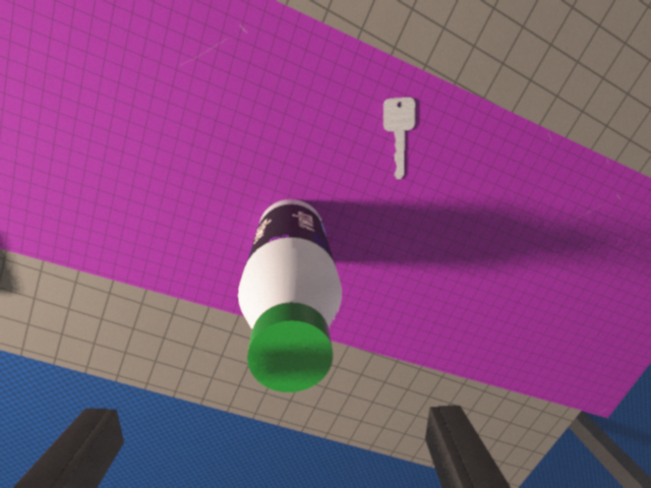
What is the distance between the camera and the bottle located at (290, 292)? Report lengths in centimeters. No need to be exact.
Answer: about 14 cm
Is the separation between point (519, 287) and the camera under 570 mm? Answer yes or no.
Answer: yes
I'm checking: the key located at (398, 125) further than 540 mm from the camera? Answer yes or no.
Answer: no
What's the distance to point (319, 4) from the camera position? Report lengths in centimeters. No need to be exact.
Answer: about 22 cm
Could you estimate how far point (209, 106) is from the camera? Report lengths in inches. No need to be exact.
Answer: about 9 in
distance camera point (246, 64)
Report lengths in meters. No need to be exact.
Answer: about 0.22 m
